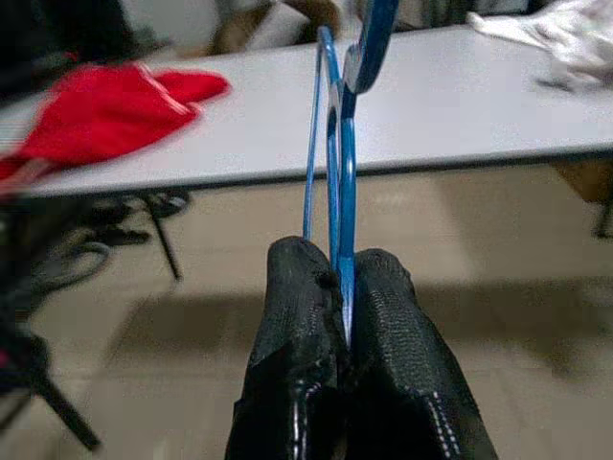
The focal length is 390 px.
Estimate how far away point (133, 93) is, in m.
0.509
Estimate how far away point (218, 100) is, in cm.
58.8
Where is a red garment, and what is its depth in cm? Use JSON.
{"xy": [104, 111], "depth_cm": 48.5}
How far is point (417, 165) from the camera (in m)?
0.357
